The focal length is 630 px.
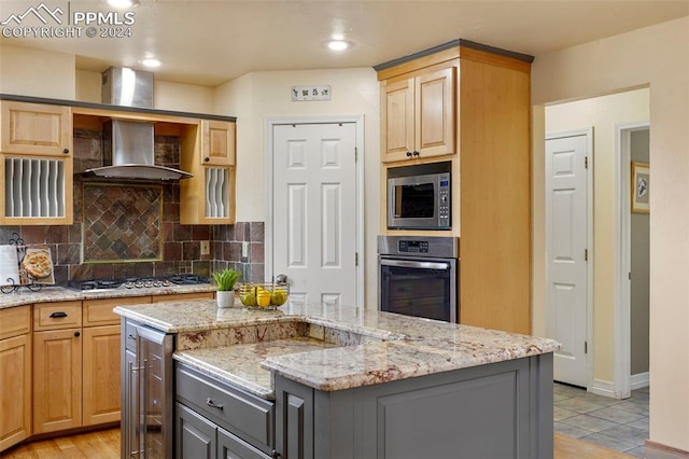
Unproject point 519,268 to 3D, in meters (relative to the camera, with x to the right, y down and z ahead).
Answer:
(1.17, 0.26, 4.21)

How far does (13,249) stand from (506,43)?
3.46 meters

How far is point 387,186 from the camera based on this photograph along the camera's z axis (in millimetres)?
4484

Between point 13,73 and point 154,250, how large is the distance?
1.60 meters

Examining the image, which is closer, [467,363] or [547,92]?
[467,363]

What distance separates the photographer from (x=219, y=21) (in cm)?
354

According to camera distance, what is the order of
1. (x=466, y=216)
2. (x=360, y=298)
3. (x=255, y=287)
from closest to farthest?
(x=255, y=287) → (x=466, y=216) → (x=360, y=298)

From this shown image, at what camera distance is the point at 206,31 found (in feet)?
12.2

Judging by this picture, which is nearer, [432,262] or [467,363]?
[467,363]

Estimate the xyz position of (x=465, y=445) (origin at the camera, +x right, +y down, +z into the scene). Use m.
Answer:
(0.38, 0.67, 1.96)

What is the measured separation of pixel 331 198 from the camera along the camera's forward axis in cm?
466

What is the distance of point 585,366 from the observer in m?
5.08

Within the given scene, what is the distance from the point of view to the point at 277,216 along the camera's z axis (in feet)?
15.3

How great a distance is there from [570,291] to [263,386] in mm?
3861

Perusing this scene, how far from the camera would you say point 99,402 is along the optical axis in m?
4.07

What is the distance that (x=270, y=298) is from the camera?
2959mm

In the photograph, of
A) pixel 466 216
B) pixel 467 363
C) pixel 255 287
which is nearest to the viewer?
pixel 467 363

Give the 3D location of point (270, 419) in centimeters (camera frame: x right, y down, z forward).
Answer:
(-23, 58, 192)

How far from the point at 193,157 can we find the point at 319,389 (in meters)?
3.53

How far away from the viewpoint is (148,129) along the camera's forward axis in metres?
4.62

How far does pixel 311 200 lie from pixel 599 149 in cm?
233

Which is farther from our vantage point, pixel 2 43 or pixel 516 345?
pixel 2 43

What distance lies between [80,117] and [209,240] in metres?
1.39
